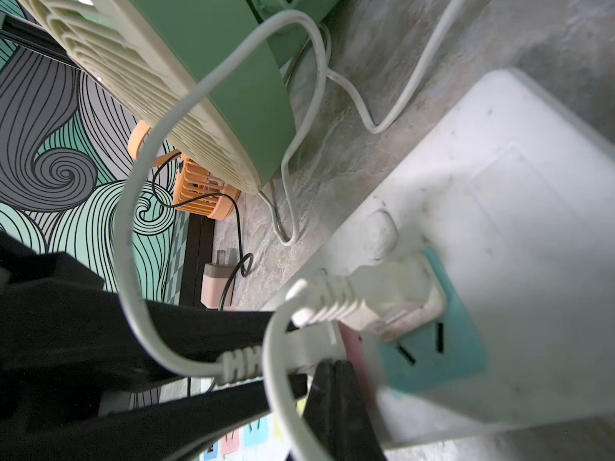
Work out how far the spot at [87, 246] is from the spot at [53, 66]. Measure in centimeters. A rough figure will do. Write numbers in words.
Thirty-four centimetres
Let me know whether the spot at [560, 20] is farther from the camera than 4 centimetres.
Yes
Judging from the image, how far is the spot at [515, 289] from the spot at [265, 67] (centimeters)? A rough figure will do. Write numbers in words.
Fifteen centimetres
